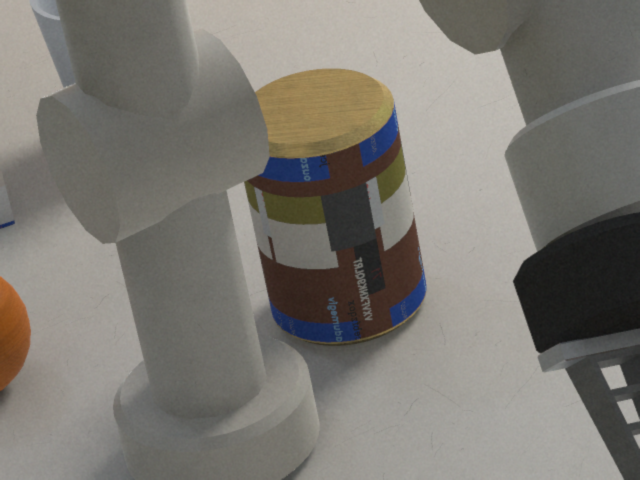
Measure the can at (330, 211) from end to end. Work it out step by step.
Physical span ≈ 12.7 cm
Edge pixels: (306, 71), (354, 343)
Span in pixels = √((354 - 306)² + (343 - 71)²) = 276 px
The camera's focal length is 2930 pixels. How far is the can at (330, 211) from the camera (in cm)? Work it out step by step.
Distance from the camera = focal length × physical span / span in pixels = 2930 × 12.7 / 276 = 134.8 cm
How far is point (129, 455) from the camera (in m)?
1.28
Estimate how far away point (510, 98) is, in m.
1.52
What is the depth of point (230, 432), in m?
1.25
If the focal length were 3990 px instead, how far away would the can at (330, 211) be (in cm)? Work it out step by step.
Distance from the camera = focal length × physical span / span in pixels = 3990 × 12.7 / 276 = 183.6 cm
